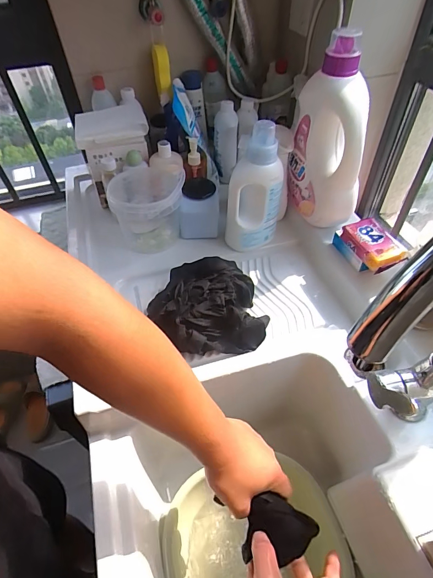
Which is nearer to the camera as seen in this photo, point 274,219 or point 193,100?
point 274,219

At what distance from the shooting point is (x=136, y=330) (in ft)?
0.990

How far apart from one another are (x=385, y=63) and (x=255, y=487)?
863 mm

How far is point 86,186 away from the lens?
93.0 centimetres

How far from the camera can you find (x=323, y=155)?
61.5 centimetres

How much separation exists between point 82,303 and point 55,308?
0.020 metres

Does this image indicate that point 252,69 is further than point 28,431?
No

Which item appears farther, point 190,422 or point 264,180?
point 264,180

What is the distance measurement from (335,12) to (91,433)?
898 mm

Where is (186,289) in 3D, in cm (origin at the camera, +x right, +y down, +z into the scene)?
(-5.2, 0.1, 58.5)

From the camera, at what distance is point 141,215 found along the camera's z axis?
64.8 centimetres

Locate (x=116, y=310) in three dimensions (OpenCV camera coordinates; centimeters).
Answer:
(-8.5, 1.9, 28.7)

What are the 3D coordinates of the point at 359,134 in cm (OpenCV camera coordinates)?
(24.3, -26.3, 57.4)

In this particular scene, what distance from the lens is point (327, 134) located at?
0.594 m

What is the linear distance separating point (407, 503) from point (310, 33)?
850 millimetres

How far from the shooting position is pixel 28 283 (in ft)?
0.774

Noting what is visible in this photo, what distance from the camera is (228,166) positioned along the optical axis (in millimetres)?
863

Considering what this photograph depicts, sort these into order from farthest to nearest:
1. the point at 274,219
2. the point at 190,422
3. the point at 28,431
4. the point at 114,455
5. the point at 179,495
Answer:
the point at 28,431 > the point at 274,219 > the point at 179,495 > the point at 114,455 > the point at 190,422

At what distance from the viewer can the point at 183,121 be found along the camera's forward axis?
0.746m

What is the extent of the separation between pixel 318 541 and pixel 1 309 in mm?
561

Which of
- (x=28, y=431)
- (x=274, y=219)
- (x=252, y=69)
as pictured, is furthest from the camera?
(x=28, y=431)

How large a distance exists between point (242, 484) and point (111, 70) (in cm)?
93.7

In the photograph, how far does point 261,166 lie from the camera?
0.602 m
